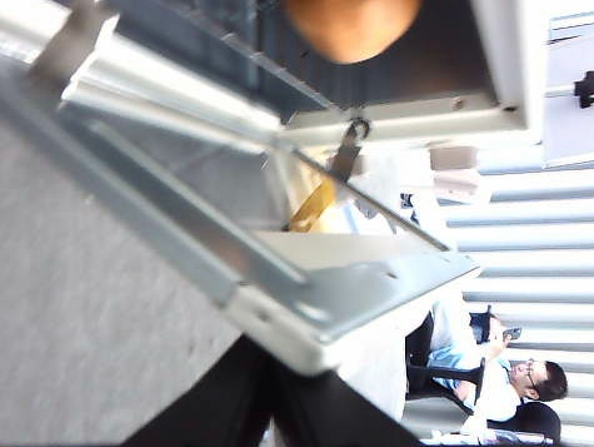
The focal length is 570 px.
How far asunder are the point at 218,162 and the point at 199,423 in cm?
31.1

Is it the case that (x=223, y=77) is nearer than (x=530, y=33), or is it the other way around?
(x=530, y=33)

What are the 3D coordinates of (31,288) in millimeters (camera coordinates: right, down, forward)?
(-118, 29, 249)

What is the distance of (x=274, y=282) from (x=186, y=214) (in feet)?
0.080

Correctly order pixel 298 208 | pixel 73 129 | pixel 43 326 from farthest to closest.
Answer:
1. pixel 298 208
2. pixel 43 326
3. pixel 73 129

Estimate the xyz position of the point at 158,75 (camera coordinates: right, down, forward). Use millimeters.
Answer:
(-71, -76, 289)

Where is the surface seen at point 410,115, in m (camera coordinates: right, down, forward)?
(0.072, -0.068, 0.362)

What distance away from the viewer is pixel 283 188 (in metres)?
0.479

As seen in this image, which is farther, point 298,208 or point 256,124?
point 298,208

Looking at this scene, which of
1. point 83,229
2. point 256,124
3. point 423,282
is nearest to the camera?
point 423,282

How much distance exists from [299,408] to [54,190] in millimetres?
213

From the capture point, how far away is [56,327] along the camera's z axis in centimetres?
26.1

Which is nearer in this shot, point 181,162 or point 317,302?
point 317,302

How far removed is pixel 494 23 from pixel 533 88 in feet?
0.293

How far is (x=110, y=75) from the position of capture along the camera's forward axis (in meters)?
0.266

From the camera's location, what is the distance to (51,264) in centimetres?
26.0

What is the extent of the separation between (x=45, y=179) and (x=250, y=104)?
15.0cm

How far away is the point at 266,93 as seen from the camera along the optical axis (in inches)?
14.25

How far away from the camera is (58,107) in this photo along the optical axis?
146 millimetres

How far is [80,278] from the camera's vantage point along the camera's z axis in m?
0.276

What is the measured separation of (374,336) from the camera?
121 millimetres

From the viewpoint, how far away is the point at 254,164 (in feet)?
1.407

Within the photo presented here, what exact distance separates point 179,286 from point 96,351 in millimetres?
78
